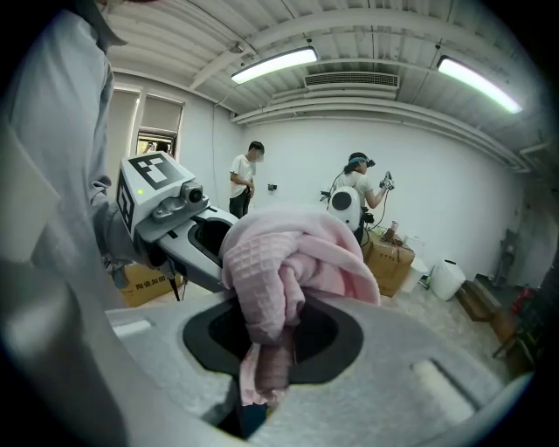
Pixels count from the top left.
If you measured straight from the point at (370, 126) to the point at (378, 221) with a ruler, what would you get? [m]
1.615 m
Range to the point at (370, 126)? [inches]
64.9 in
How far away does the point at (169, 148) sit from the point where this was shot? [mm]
1949 mm
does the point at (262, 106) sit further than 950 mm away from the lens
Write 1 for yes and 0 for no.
1
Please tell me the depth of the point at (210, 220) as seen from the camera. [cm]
16.5 cm
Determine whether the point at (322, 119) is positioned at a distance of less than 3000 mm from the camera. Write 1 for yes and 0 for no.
1
